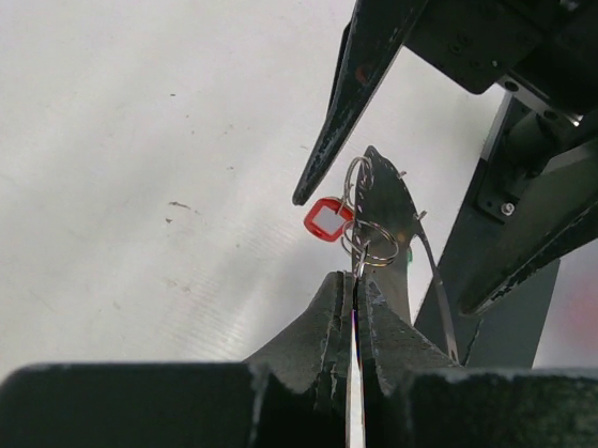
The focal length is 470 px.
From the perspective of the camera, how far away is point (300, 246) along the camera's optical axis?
1.401 ft

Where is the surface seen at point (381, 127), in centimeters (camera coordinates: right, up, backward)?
(8.7, 10.1, -48.2)

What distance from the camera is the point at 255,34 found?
492 mm

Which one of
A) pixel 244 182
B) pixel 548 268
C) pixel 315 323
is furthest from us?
pixel 548 268

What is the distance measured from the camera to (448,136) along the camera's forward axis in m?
0.497

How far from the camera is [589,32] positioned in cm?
12.8

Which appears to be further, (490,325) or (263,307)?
(490,325)

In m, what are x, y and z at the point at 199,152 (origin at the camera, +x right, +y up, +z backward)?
(-0.088, 0.065, -0.438)

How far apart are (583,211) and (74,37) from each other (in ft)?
1.517

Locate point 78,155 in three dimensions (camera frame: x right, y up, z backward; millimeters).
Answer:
(-183, 57, -417)

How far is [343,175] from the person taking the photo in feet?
1.490

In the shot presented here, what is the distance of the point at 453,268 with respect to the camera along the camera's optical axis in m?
0.446

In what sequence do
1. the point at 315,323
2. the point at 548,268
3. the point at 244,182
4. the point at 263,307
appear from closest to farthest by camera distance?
the point at 315,323 → the point at 263,307 → the point at 244,182 → the point at 548,268

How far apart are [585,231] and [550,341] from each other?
1.212 ft

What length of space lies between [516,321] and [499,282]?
33.2 centimetres

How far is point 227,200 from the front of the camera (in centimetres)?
42.8

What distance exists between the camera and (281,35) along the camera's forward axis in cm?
49.9

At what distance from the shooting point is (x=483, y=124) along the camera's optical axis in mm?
512

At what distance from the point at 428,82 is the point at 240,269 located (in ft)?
0.985

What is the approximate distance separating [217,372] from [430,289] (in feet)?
1.397

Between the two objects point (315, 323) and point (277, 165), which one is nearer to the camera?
point (315, 323)

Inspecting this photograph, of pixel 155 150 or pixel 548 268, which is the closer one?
pixel 155 150

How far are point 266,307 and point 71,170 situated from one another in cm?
19.8
